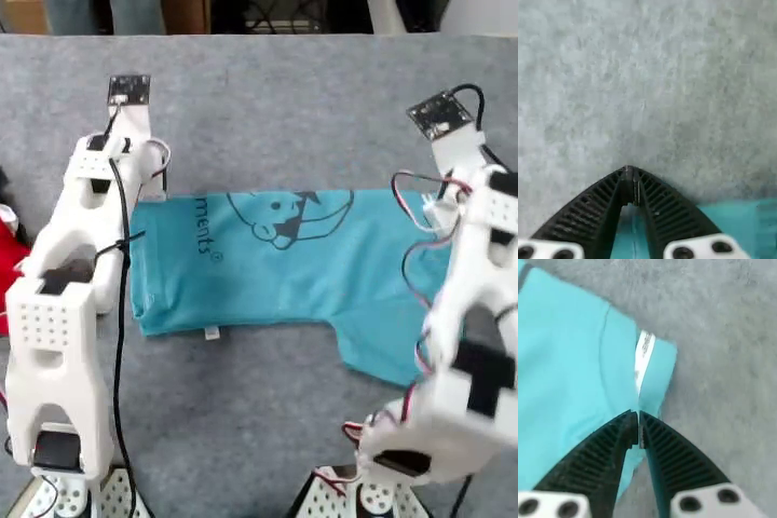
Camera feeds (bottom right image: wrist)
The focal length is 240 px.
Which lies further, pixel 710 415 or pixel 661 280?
pixel 710 415

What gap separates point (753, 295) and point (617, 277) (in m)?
0.110

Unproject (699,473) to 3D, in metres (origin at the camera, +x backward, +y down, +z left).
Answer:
(-0.088, 0.031, -0.019)

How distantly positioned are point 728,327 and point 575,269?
11.9 centimetres

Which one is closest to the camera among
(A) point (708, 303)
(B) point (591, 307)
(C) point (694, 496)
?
(C) point (694, 496)

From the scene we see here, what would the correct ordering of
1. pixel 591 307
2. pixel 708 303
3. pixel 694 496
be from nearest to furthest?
pixel 694 496, pixel 591 307, pixel 708 303

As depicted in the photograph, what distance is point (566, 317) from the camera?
15.4 cm

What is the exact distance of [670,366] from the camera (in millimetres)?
175

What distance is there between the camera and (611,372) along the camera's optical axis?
6.39 inches

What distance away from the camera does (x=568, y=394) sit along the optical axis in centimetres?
16.1

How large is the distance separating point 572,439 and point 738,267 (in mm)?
177

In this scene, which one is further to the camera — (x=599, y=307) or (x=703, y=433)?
(x=703, y=433)

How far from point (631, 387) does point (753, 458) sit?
0.136m

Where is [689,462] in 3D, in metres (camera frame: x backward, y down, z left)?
(-0.094, 0.028, -0.016)

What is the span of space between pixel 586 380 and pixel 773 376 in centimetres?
15.8

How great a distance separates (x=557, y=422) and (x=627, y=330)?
76 mm

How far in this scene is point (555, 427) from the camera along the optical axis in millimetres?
164

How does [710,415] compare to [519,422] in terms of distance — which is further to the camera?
[710,415]

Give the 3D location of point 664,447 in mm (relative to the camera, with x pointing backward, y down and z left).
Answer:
(-104, 25, -7)

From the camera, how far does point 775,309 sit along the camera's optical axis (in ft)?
0.665

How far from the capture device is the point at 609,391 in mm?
163

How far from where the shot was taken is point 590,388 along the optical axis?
0.161m

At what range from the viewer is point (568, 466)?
91mm
